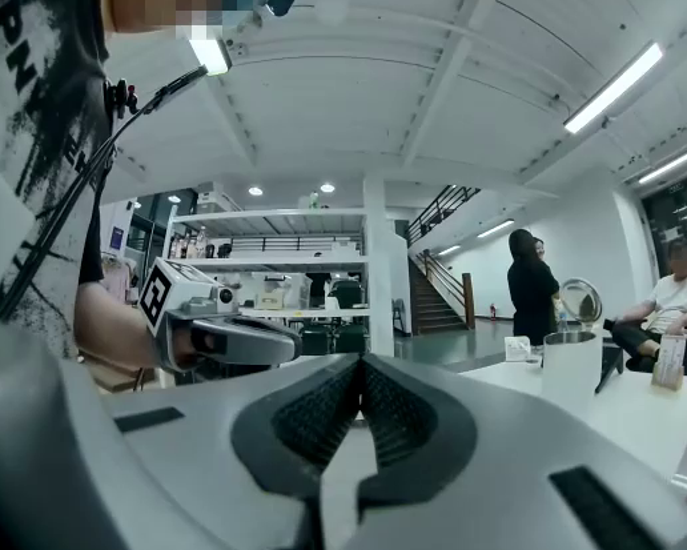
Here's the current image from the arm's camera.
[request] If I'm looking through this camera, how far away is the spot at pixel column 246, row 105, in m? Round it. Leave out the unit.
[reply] 1.47
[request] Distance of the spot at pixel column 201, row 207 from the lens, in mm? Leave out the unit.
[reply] 1887
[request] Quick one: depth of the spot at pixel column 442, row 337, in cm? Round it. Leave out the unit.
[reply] 348
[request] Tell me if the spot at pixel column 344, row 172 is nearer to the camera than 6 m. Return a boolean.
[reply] true
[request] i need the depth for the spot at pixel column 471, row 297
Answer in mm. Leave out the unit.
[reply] 3938
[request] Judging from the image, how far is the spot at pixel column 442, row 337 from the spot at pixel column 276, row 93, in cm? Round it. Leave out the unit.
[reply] 435
